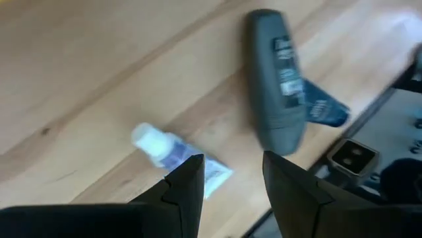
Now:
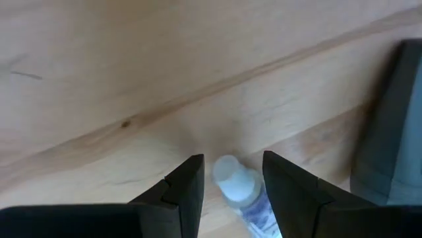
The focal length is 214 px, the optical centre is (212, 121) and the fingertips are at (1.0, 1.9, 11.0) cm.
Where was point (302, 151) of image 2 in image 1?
[207, 114]
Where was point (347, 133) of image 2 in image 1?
[238, 93]
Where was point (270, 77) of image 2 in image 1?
[157, 62]
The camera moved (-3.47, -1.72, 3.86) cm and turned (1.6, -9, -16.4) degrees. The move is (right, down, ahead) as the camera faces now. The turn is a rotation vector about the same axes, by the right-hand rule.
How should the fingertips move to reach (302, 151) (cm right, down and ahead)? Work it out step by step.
In image 1: (207, 114)
Lens distortion: small
Corrected for the turn = (207, 114) rotated by (-1.6, 9, 16.4) degrees = (242, 124)
Parallax in x = 242 − 302 = -60 px
Pixels from centre = 242 − 212 = 30 px
Depth = (focal length × move right − pixels from centre × move ahead) ÷ parallax = (214 × (-3.47) − 30 × 3.86) ÷ (-60) = (-742.58 − 115.8) ÷ (-60) = -858.38 ÷ (-60) = 14.3 cm
Right of the camera = (x − centre x) × depth ÷ focal length = (302 − 212) × 14.3 ÷ 214 = 6.0 cm
Down from the camera = (y − centre y) × depth ÷ focal length = (151 − 121) × 14.3 ÷ 214 = 2.0 cm
Offset = (right, down, depth) − fingertips = (6.0, 2.0, 14.3) − (1.0, 1.9, 11.0) = (5.0, 0.1, 3.3) cm
Would the fingertips close on that exact spot? no
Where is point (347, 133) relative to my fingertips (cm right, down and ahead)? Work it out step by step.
In image 1: (238, 93)
Lens distortion: small
Corrected for the turn = (238, 93) rotated by (-1.6, 9, 16.4) degrees = (279, 112)
Parallax in x = 279 − 347 = -68 px
Pixels from centre = 279 − 212 = 67 px
Depth = (focal length × move right − pixels from centre × move ahead) ÷ parallax = (214 × (-3.47) − 67 × 3.86) ÷ (-68) = (-742.58 − 258.62) ÷ (-68) = -1001.2 ÷ (-68) = 14.7 cm
Right of the camera = (x − centre x) × depth ÷ focal length = (347 − 212) × 14.7 ÷ 214 = 9.3 cm
Down from the camera = (y − centre y) × depth ÷ focal length = (133 − 121) × 14.7 ÷ 214 = 0.8 cm
Offset = (right, down, depth) − fingertips = (9.3, 0.8, 14.7) − (1.0, 1.9, 11.0) = (8.3, -1.1, 3.7) cm
Would the fingertips close on that exact spot? no
